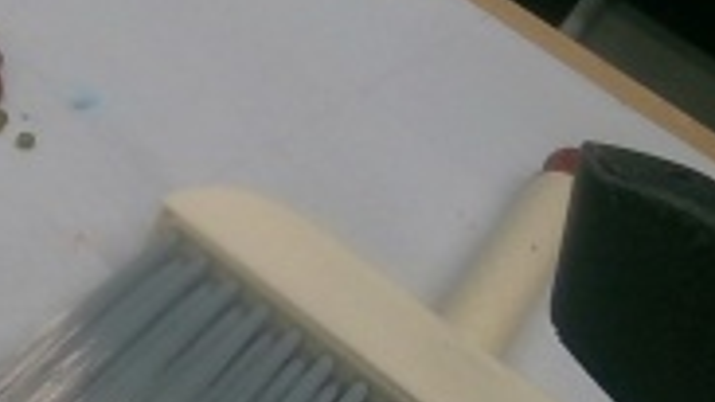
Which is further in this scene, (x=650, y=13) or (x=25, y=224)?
(x=650, y=13)

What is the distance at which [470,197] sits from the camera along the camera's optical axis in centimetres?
32.7

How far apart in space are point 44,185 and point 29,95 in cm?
4.1

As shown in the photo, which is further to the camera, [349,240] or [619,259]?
[349,240]

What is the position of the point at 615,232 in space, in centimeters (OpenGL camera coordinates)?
(2.6, -0.3, -9.6)

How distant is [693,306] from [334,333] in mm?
125

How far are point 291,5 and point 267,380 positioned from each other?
222 millimetres

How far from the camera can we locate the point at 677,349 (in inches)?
3.50

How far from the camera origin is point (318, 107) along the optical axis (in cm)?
32.4

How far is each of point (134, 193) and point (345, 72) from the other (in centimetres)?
13.6

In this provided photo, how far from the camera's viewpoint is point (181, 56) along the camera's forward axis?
0.306 meters

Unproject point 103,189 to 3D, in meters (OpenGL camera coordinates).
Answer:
(-0.073, 0.003, -0.236)

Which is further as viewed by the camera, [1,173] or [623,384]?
[1,173]

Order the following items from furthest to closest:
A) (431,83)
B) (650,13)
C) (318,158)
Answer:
(650,13) → (431,83) → (318,158)

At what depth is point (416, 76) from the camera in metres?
0.380

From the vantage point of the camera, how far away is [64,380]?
171mm

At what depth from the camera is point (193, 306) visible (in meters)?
0.202

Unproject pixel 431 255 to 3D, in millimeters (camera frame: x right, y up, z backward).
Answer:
(23, -18, -289)

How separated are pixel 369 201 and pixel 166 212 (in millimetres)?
98

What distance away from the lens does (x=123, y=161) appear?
248 mm

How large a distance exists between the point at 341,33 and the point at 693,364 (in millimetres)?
308

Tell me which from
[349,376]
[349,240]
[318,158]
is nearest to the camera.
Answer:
[349,376]

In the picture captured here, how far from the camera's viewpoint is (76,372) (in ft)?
0.568
